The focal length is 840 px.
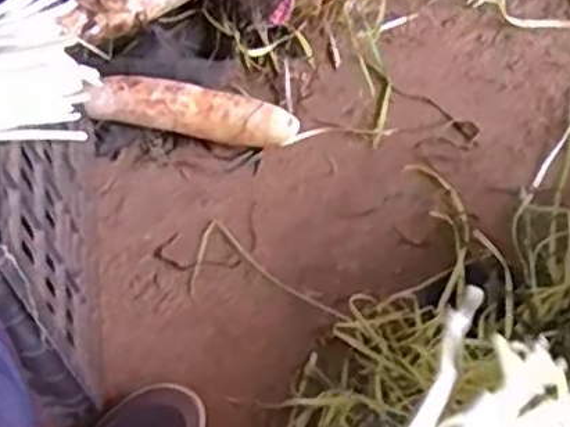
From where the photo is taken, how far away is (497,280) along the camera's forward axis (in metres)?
0.806

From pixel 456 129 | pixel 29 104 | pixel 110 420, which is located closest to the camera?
pixel 29 104

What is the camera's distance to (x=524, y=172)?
89.4cm

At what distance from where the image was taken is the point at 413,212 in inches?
34.33

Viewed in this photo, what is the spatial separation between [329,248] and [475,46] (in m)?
0.338

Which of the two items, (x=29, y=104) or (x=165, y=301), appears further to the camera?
(x=165, y=301)

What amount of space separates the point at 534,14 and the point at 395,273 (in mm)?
421

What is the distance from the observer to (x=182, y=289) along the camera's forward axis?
821 millimetres

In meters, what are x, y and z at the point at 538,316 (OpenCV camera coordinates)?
(0.236, 0.096, 0.769)

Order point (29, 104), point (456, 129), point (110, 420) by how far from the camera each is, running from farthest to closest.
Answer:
1. point (456, 129)
2. point (110, 420)
3. point (29, 104)

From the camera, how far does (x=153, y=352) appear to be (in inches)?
30.51

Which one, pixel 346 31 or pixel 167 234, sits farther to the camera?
pixel 346 31

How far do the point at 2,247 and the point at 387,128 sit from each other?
53.3 cm

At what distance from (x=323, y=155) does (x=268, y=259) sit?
5.75 inches

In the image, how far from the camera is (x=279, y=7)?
38.05 inches

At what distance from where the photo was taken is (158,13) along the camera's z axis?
98.0 cm

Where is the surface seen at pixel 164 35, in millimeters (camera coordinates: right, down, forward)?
(-134, -198, 945)

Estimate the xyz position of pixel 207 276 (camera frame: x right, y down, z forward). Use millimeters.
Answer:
(-77, 63, 829)

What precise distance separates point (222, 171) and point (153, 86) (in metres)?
0.114

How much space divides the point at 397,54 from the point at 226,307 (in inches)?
15.19

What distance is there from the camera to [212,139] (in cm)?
89.7

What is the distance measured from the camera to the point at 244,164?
2.982 feet

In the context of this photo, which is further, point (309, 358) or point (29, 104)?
point (309, 358)
